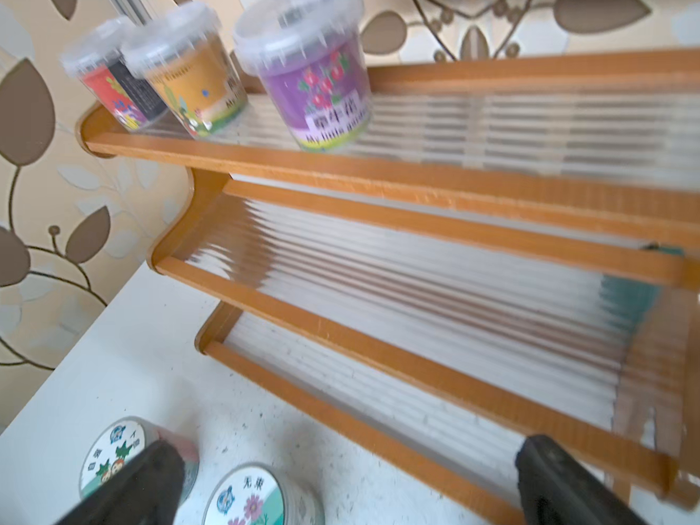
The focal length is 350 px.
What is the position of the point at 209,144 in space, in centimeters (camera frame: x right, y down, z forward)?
(-10.3, -8.1, 25.7)

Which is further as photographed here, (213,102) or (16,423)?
(16,423)

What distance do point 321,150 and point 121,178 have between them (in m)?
0.656

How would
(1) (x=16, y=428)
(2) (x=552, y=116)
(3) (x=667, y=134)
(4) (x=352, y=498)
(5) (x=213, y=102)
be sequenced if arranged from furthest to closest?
(1) (x=16, y=428)
(4) (x=352, y=498)
(5) (x=213, y=102)
(2) (x=552, y=116)
(3) (x=667, y=134)

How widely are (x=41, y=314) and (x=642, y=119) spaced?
833mm

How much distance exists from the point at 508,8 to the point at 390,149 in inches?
12.64

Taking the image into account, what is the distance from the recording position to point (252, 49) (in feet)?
0.554

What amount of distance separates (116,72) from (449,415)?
43.5cm

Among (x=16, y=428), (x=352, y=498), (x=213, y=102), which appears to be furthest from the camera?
(x=16, y=428)

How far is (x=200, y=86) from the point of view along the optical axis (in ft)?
0.790

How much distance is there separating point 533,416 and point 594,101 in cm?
16.6

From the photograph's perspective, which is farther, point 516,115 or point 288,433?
point 288,433

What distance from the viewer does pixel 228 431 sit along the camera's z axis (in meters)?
0.449

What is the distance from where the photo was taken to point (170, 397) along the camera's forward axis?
503 millimetres

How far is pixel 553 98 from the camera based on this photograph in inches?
7.07

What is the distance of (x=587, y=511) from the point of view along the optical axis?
7.1 centimetres

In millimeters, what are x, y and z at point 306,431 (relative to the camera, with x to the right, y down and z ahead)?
(-52, 186, 418)

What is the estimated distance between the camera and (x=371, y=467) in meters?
0.376

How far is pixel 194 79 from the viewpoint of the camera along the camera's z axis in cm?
23.6

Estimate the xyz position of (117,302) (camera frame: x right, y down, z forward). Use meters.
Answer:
(-0.443, 0.070, 0.660)

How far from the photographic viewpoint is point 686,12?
0.327 metres

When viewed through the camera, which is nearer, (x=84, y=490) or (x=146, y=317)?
(x=84, y=490)

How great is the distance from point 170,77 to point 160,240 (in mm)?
238
